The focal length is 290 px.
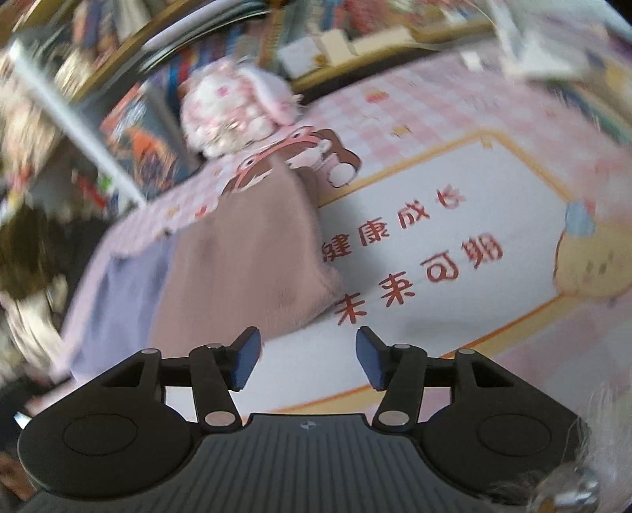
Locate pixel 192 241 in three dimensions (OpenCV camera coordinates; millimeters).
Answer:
(-134, -26, 333)

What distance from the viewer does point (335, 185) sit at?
0.311 m

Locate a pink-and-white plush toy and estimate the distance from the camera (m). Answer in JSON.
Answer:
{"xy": [237, 111], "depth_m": 0.449}

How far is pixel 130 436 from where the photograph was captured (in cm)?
4.5

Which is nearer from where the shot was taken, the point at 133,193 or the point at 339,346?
the point at 339,346

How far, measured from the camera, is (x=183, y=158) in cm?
52.4

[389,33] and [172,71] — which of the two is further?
[172,71]

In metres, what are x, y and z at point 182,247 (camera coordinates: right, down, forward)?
(-0.149, -0.019, 0.336)

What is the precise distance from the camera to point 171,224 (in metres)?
0.463

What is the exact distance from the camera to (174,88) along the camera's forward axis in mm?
524

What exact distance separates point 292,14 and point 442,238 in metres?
0.556

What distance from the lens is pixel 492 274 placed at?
173 millimetres

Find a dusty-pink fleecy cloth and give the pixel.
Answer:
[245, 261]

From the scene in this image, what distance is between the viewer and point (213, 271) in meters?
0.286

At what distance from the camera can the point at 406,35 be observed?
1.390ft

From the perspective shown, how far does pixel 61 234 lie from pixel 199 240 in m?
0.617

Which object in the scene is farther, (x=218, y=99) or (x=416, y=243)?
(x=218, y=99)

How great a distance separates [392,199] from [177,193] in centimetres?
44.7

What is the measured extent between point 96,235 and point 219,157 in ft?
1.456
